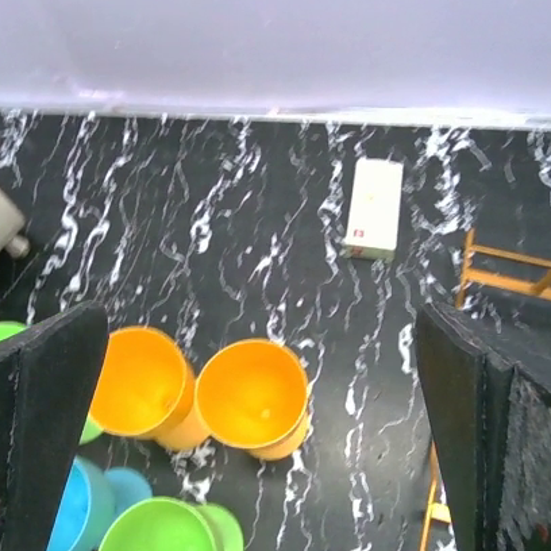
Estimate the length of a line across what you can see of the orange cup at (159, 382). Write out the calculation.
True size ≈ 7.6 cm
Edge pixels: (145, 438), (171, 340)
Apparent size = √((171 - 145)² + (438 - 340)²) = 101 px
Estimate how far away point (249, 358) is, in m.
0.433
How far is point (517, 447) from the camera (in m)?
0.088
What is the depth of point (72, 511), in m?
0.465
